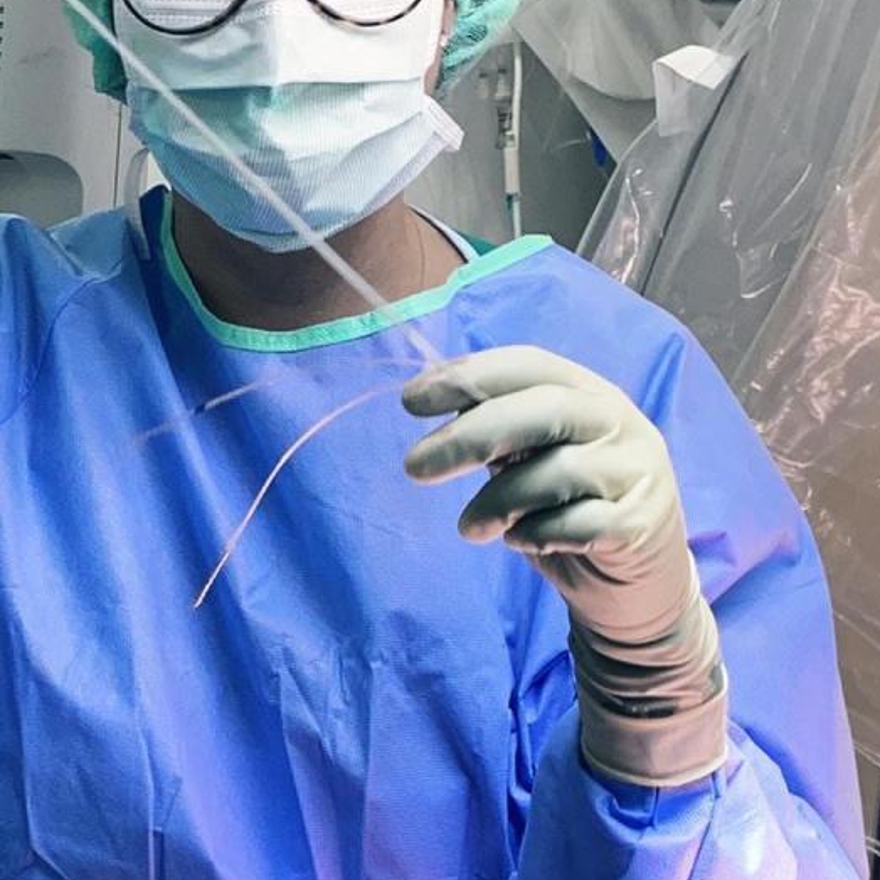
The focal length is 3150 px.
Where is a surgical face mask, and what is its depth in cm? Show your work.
Pixel: (290, 101)
Endpoints: (130, 88), (448, 113)
Apparent size = √((448 − 130)² + (113 − 88)²) = 319 px
Real size ≈ 13.4 cm
Distance from the camera = focal length × real size / apparent size = 3150 × 13.4 / 319 = 132.3 cm
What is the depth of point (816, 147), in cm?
160.0
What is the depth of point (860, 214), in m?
1.536
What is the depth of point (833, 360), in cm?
154.2
